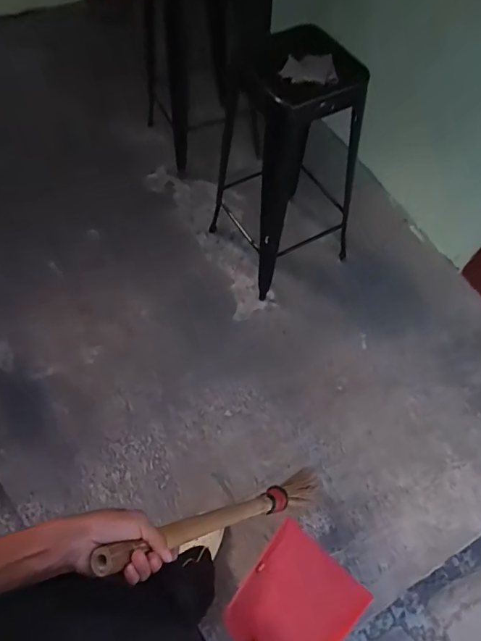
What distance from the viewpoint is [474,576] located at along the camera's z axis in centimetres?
139.1

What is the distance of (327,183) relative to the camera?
171.9 centimetres

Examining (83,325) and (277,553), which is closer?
(277,553)

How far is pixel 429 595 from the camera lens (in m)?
1.354

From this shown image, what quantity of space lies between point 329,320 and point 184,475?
0.736m

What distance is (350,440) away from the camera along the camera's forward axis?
1429mm

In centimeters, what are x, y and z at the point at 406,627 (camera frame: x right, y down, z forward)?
(51.3, 95.1, 131.2)

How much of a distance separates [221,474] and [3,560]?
3.433 ft

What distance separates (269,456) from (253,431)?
0.101 metres

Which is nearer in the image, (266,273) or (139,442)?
(139,442)

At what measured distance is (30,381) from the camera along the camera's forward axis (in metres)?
1.483

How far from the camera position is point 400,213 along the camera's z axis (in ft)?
5.725

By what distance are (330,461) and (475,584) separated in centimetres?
62.7

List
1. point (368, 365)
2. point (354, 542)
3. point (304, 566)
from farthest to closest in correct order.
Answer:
1. point (368, 365)
2. point (354, 542)
3. point (304, 566)

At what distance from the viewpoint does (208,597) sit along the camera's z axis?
3.538ft

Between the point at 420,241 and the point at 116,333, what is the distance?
3.888 feet

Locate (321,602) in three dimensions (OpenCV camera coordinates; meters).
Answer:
(0.192, 0.664, 1.006)

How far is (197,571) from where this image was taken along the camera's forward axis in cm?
110.9

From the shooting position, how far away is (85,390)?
1.487m

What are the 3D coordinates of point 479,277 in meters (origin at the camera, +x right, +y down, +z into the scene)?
(0.886, -0.160, 1.631)

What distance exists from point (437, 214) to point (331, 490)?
1.224 m

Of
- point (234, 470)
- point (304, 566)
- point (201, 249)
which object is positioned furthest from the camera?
point (201, 249)

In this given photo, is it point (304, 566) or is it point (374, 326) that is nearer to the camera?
point (304, 566)
